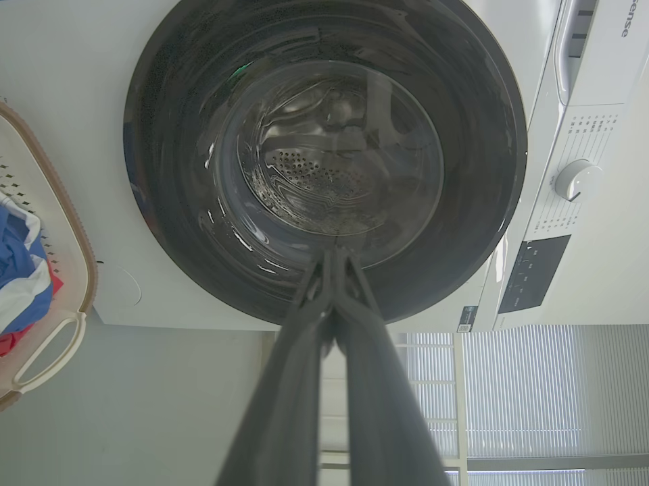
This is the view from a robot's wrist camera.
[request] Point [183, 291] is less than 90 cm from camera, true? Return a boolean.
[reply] true
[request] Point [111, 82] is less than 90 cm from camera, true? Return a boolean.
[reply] true
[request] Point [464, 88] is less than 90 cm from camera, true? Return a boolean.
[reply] true
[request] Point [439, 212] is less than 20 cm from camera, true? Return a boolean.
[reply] false
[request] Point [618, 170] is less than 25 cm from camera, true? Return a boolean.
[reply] false
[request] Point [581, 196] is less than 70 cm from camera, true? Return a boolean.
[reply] true
